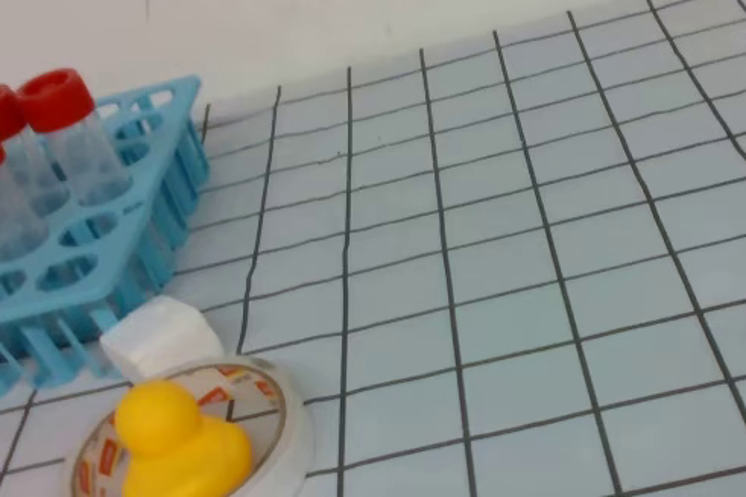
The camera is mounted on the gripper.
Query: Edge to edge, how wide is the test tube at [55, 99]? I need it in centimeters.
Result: 2.6 cm or so.
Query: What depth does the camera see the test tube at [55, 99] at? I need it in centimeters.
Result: Roughly 42.6 cm from the viewpoint.
